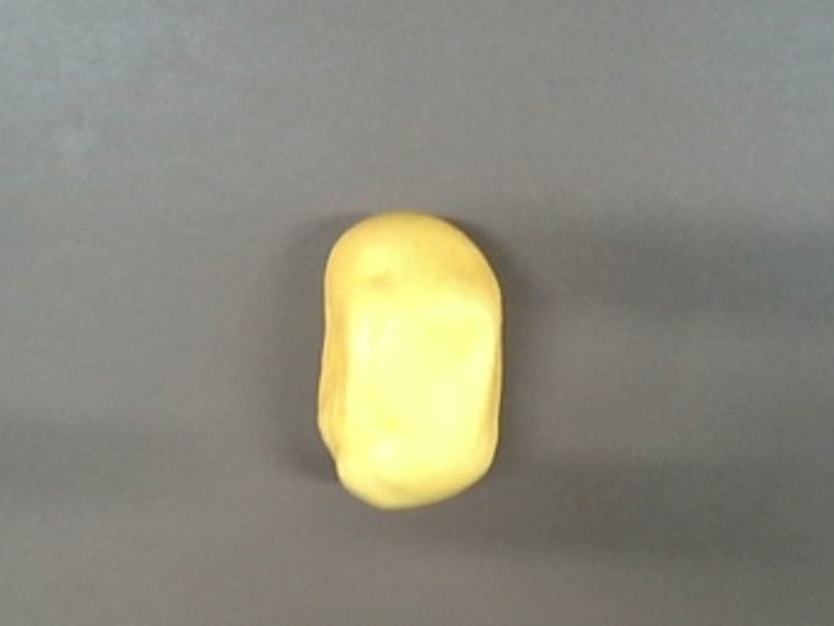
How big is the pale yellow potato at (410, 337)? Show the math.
Actual size ≈ 8.6 cm
Opposite edges: (410, 214), (410, 506)
Apparent size = 506 - 214 = 292 px
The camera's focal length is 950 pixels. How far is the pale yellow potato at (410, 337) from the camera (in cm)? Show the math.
Distance = focal length × actual size / apparent size = 950 × 8.6 / 292 = 28.0 cm
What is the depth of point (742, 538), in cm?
32.9
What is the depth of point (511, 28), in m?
0.296
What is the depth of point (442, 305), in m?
0.267
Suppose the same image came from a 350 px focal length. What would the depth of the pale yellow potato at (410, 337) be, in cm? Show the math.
Distance = focal length × actual size / apparent size = 350 × 8.6 / 292 = 10.3 cm
